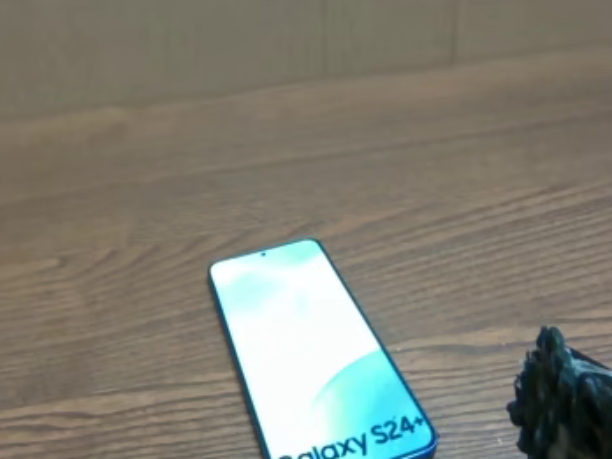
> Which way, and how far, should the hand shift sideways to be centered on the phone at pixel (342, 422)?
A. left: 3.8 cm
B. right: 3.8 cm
B
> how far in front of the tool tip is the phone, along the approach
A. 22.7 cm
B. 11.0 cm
B
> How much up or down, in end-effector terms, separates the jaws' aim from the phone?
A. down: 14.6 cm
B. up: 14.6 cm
A
